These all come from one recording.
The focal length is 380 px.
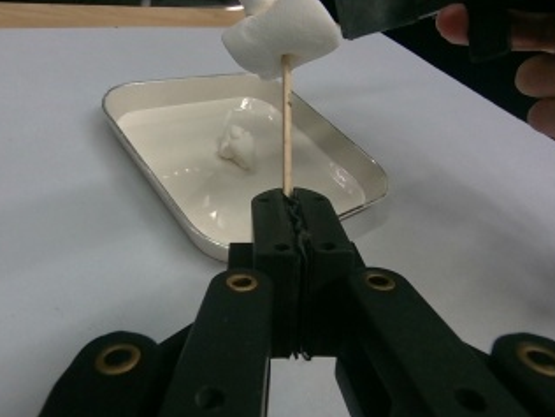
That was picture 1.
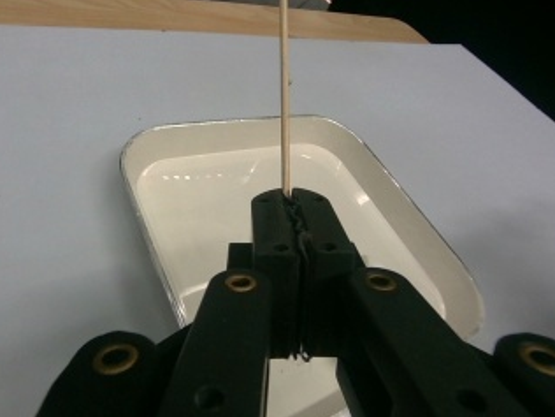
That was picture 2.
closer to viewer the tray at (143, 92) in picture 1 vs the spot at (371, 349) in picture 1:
The spot at (371, 349) in picture 1
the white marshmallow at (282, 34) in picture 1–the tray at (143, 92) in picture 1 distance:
12 cm
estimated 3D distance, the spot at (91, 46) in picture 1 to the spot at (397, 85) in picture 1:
33 cm
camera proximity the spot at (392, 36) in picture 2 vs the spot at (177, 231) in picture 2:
The spot at (177, 231) in picture 2
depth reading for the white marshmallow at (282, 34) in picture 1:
17 cm
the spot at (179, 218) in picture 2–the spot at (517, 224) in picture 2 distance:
25 cm
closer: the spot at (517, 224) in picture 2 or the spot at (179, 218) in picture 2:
The spot at (179, 218) in picture 2
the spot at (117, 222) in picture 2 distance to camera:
17 cm
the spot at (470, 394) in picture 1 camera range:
5 cm
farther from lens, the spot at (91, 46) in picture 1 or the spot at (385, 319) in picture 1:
The spot at (91, 46) in picture 1
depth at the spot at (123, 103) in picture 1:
24 cm
